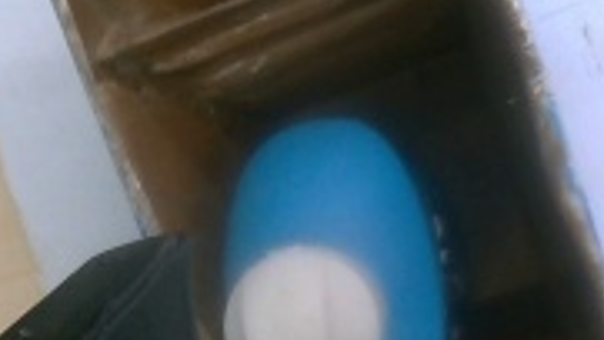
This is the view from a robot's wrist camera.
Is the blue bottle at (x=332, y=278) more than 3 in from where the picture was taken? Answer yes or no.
Yes.
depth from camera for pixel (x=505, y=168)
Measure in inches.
12.7 in.
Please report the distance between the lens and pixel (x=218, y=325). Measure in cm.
19.3 cm.
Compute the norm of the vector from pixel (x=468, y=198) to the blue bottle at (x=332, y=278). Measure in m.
0.196 m.
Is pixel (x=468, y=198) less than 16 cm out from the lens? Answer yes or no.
No.
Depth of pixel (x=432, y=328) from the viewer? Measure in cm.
16.5 cm.
